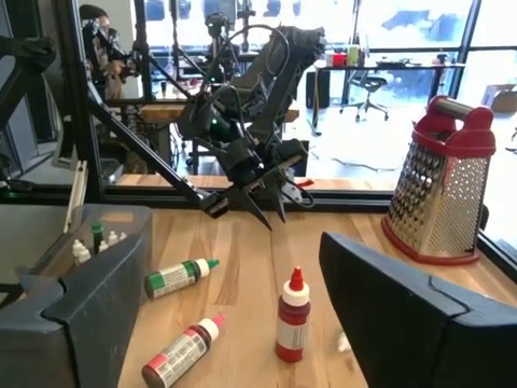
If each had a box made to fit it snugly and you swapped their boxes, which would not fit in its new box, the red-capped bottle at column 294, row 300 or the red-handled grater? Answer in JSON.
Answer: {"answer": "the red-handled grater"}
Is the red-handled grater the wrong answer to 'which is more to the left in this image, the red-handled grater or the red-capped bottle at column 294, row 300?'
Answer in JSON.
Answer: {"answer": "yes"}
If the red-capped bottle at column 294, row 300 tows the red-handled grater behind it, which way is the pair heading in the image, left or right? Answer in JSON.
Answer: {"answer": "left"}
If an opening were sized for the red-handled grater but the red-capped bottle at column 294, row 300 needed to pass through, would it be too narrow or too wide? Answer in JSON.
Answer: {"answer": "too wide"}
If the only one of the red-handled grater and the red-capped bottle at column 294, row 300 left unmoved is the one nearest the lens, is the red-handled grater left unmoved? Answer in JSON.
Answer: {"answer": "no"}
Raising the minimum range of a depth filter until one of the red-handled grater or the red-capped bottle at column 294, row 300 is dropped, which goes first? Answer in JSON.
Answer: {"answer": "the red-capped bottle"}
